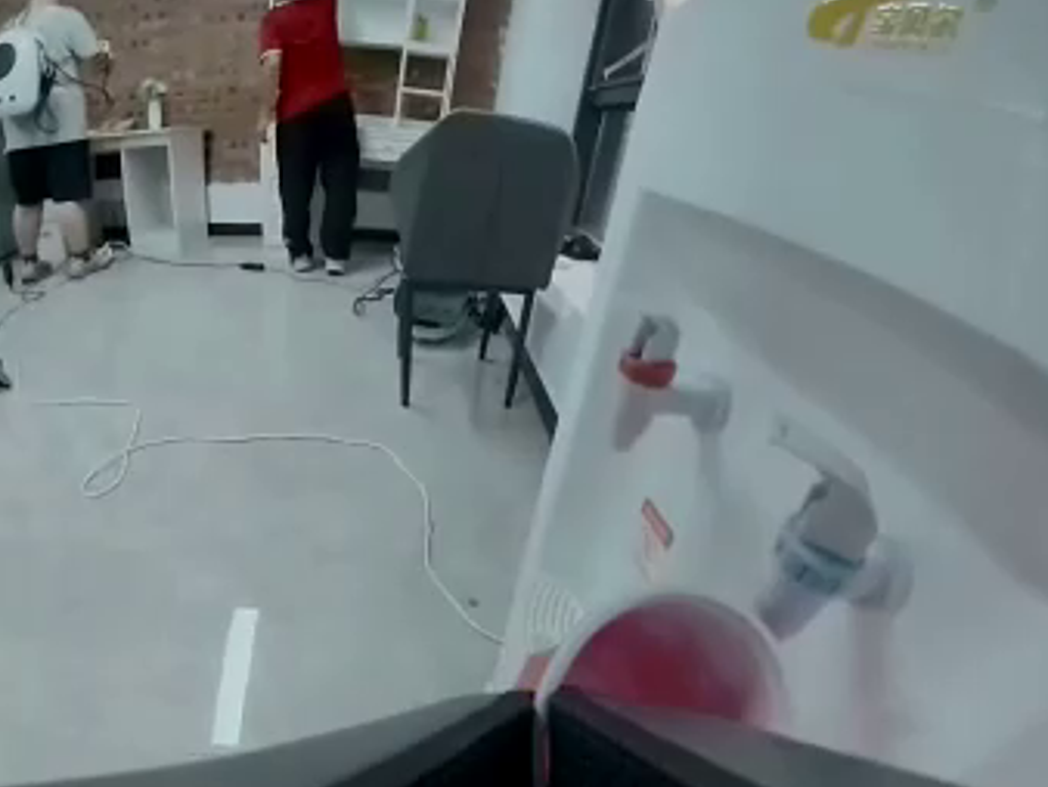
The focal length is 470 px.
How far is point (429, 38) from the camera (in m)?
2.12
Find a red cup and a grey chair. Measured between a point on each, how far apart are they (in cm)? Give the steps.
Red cup: at (677, 667), depth ≈ 12.1 cm
Grey chair: at (485, 227), depth ≈ 100.5 cm
Difference in the image plane ≈ 61.2 cm
Depth difference = 100.5 − 12.1 = 88.4 cm
Distance = √(difference in the image plane² + depth difference²) = √(61.2² + 88.4²) = 107.5 cm
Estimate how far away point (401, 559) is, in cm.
92.1
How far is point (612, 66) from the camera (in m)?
1.73
